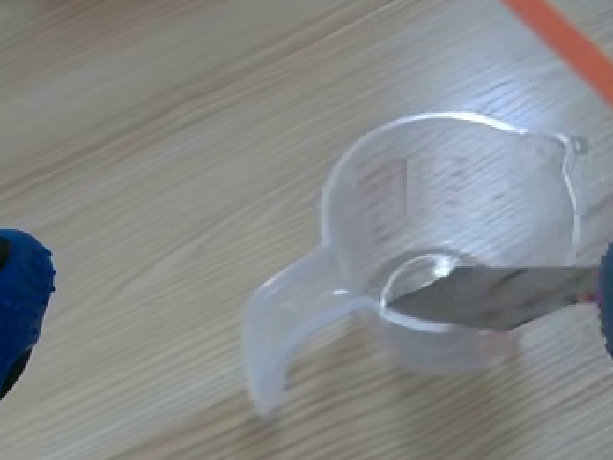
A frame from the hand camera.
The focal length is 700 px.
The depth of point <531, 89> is 389 millimeters.
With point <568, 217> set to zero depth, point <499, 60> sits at 150 millimeters.
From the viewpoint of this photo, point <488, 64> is 401 millimeters away.
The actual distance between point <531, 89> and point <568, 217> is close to 159 millimeters.
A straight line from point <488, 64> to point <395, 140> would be 148 millimeters long.
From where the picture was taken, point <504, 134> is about 272 millimeters away.
